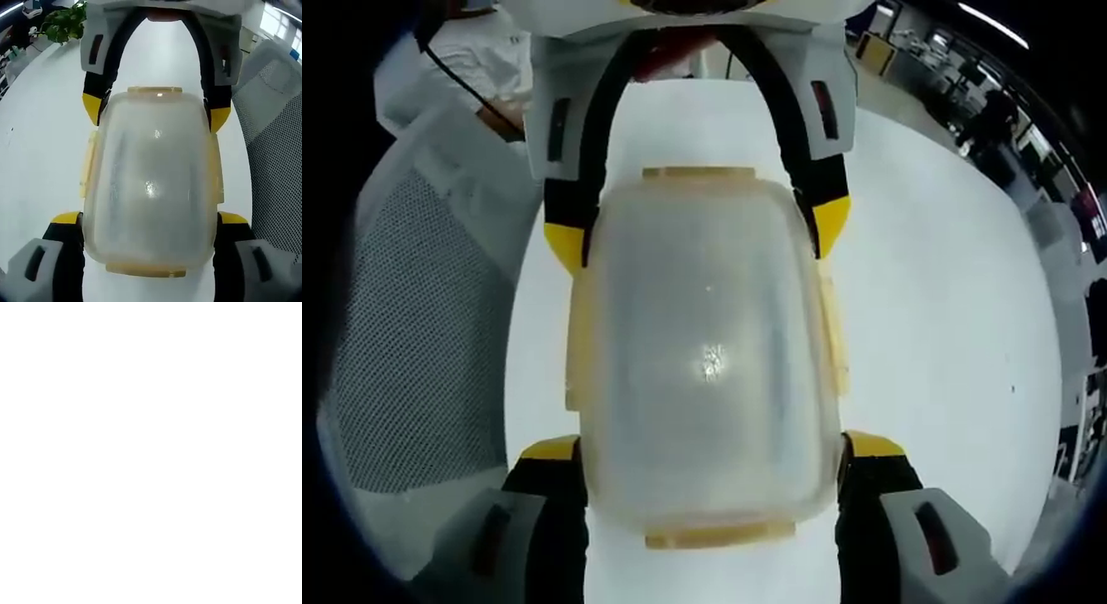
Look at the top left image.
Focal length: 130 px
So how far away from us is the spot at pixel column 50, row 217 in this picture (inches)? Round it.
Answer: The spot at pixel column 50, row 217 sits about 6 inches away.
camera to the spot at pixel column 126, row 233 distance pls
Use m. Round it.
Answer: I'd estimate 0.11 meters.
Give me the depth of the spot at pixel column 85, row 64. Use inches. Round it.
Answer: About 3 inches.
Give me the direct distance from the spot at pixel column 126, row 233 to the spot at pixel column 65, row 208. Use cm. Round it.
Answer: 12 centimeters or so.
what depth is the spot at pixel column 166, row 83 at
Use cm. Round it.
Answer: 25 centimeters or so.
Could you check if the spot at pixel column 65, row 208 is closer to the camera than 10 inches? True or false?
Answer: true
